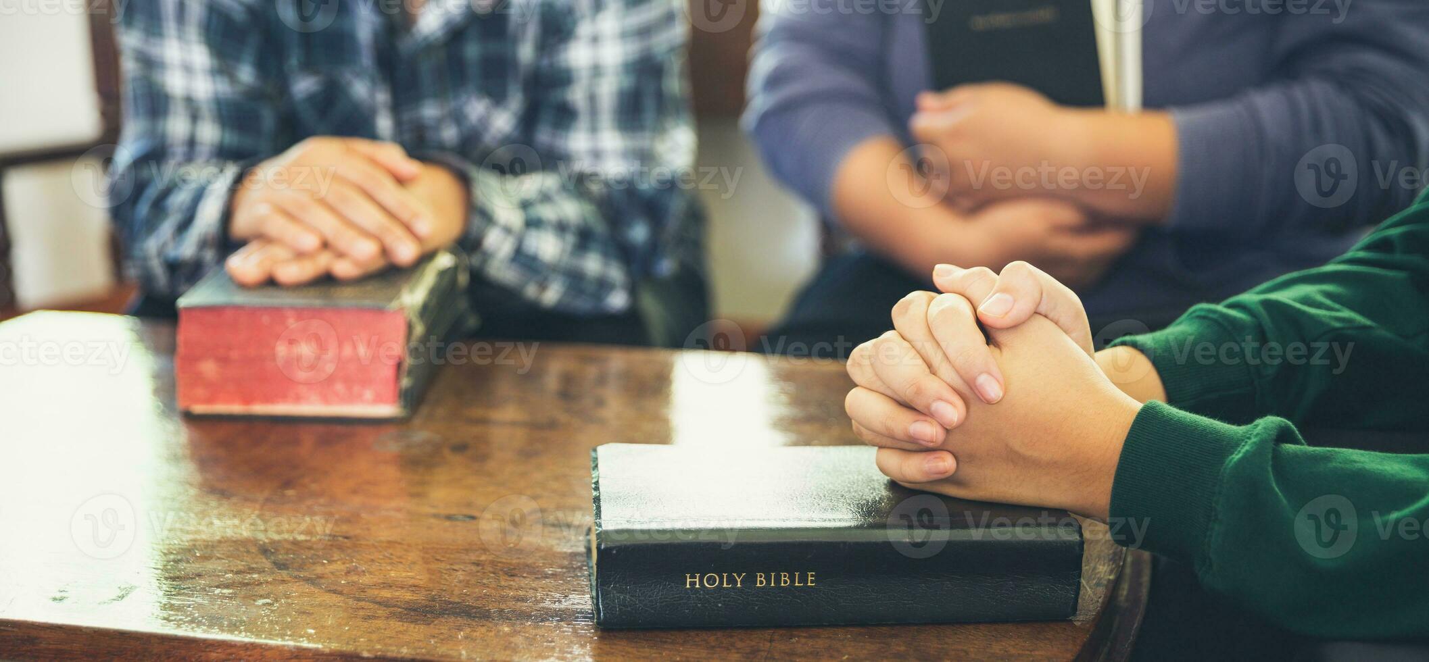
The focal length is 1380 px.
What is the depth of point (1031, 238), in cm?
103.9
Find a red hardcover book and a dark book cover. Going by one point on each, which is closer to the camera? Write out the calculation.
Red hardcover book: pixel (318, 342), depth: about 84.1 cm
Dark book cover: pixel (812, 542), depth: about 62.7 cm
Compare the depths: 62.7 < 84.1
Answer: dark book cover
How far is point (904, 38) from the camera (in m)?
1.19
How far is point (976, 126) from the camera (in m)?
1.06
